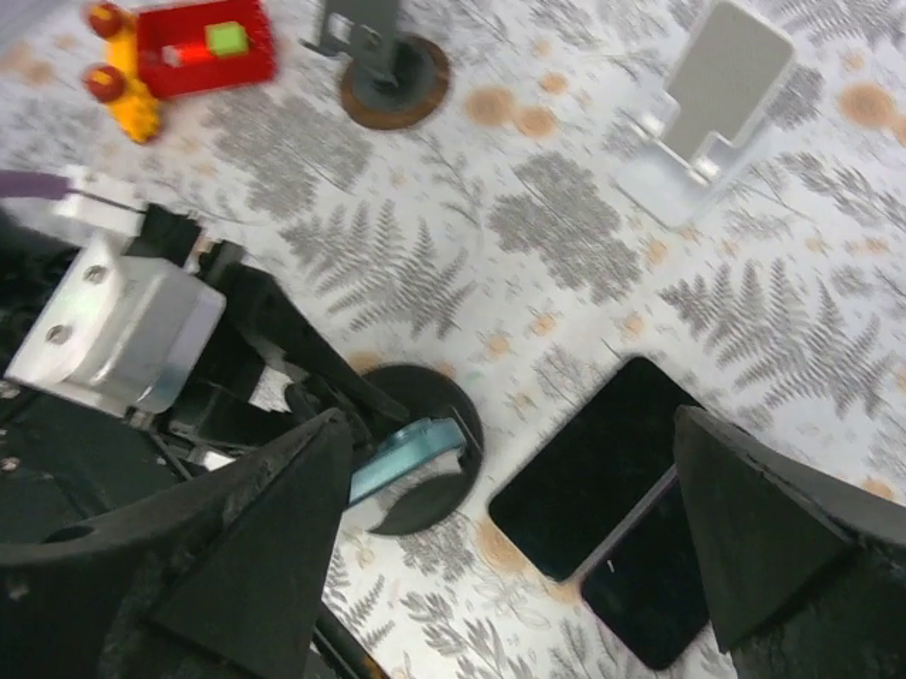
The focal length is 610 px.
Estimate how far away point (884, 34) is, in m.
0.479
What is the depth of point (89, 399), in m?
0.186
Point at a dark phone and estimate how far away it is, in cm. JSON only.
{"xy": [561, 505], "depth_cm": 38.2}
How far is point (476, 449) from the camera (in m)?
0.397
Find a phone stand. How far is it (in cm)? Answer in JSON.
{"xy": [702, 126], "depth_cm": 39.0}
